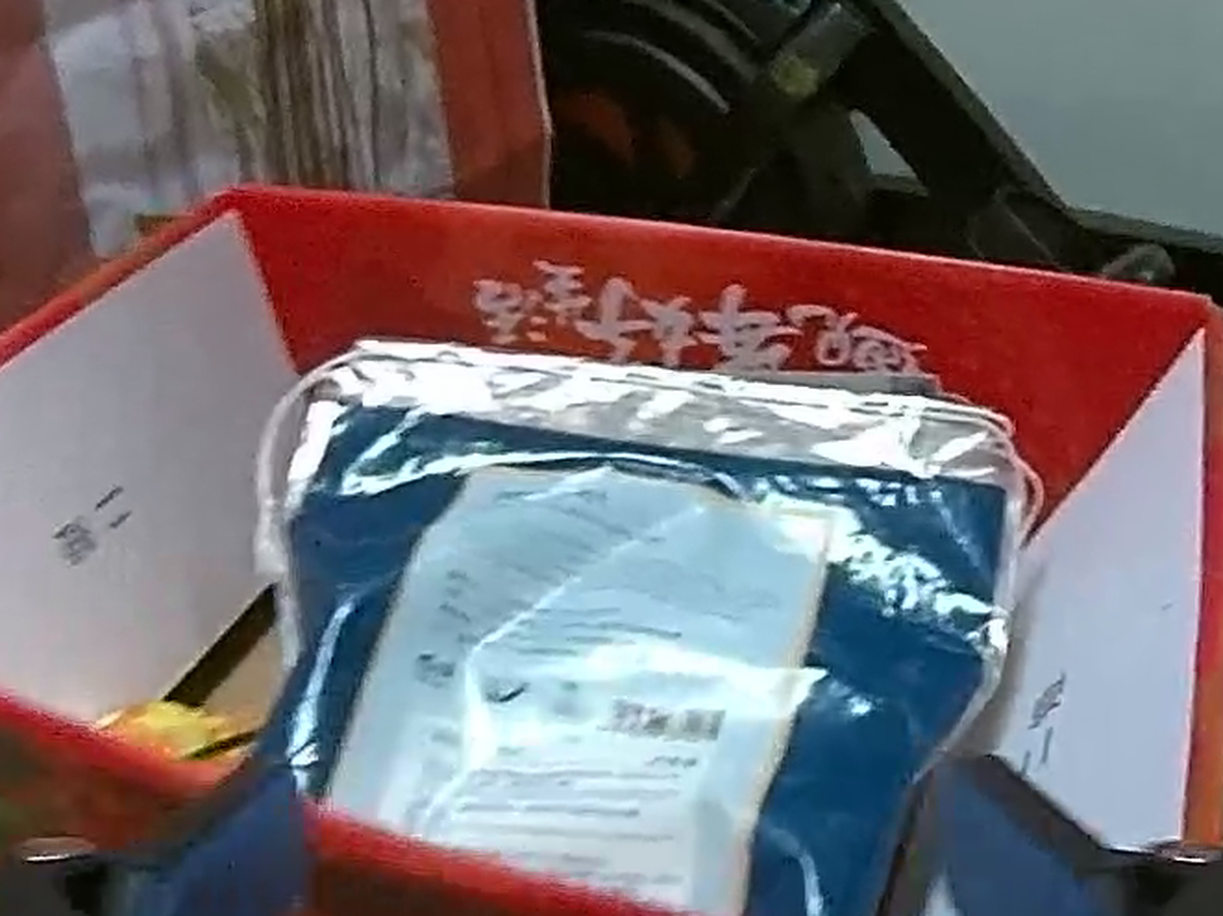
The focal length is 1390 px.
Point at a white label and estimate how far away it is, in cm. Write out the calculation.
Pixel: (591, 678)
Edge pixels: (393, 605), (788, 723)
Size in the image = sqrt((788 - 393)^2 + (723 - 605)^2) = 412 px
Real size ≈ 9.0 cm
Depth = focal length * real size / size in the image = 1390 * 9.0 / 412 = 30.4 cm
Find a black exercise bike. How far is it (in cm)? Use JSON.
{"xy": [735, 67], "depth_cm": 103.5}
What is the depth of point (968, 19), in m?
1.206
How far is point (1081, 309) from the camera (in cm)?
34.7
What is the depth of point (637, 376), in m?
0.341
